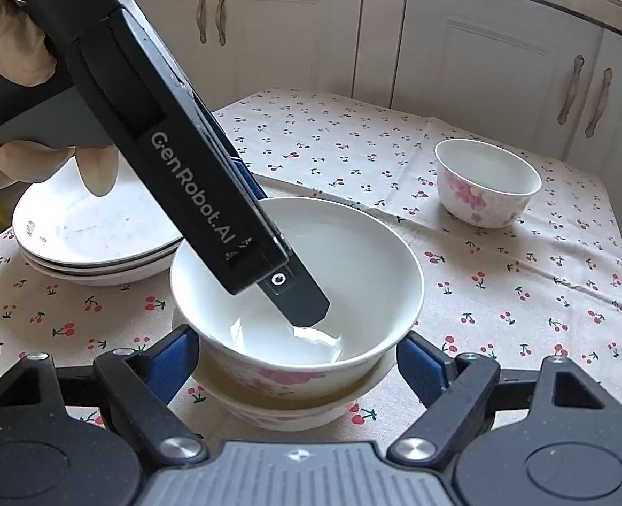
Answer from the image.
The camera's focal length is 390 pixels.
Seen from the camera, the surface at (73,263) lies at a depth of 9 in.
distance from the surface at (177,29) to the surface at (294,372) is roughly 41 in
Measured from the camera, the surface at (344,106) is 23 in away.
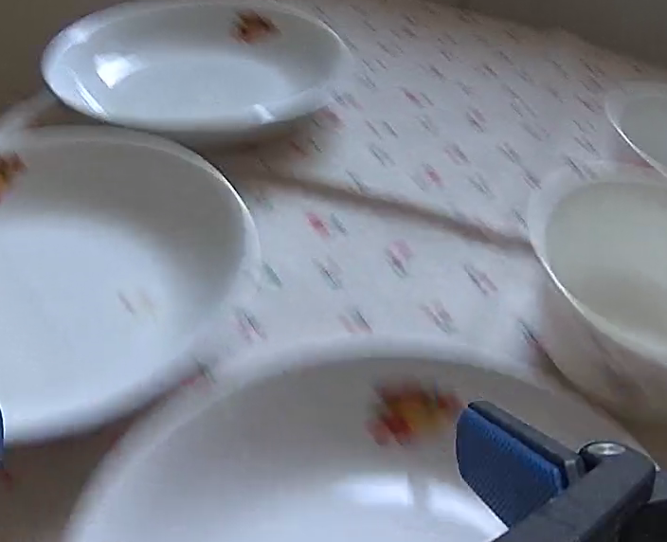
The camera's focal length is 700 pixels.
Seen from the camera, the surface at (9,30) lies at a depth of 40 in.
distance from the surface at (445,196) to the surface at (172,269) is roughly 6 in
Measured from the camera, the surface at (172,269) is 12 in away.
